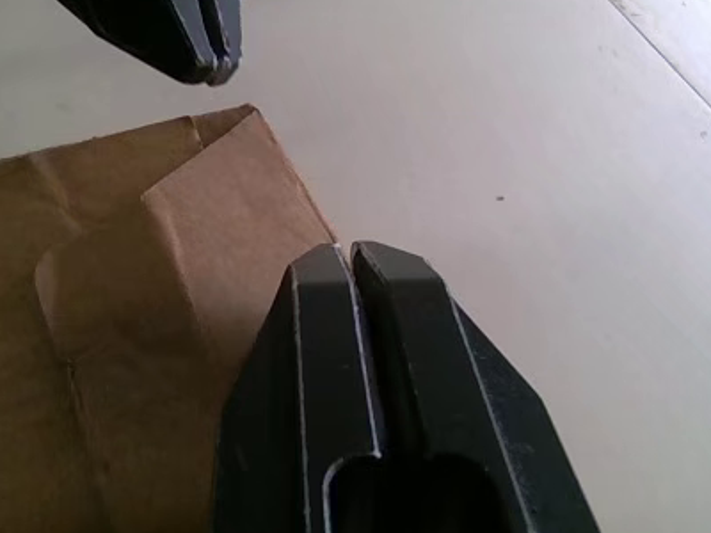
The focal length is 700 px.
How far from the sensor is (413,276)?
8.7 centimetres

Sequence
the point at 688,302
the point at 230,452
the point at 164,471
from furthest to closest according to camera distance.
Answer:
the point at 688,302 → the point at 164,471 → the point at 230,452

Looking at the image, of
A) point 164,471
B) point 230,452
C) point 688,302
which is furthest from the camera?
point 688,302

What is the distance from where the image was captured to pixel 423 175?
21.4 centimetres

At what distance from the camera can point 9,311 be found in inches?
3.82

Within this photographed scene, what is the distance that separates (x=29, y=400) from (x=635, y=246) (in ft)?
0.59

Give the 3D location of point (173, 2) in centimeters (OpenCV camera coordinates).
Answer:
(-2.7, -4.0, 10.1)

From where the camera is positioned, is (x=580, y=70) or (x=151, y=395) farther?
(x=580, y=70)

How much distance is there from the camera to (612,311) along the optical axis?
0.20 m

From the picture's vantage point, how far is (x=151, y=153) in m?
0.12

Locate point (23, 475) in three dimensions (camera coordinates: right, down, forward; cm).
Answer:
(-4.3, 2.7, 8.6)

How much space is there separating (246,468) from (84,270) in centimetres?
5.2

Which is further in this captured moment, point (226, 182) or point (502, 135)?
point (502, 135)

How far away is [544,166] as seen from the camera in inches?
8.95

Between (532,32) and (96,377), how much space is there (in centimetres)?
22.6

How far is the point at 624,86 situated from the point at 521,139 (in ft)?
0.19

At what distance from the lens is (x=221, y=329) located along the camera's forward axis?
100 millimetres

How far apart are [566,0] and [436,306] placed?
9.67 inches

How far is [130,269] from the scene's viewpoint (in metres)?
0.10

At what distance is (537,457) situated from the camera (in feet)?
0.21

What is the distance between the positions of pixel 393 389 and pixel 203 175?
63 millimetres

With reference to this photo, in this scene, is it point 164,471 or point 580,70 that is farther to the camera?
point 580,70

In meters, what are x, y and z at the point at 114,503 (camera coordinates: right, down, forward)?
(-0.031, 0.031, 0.087)
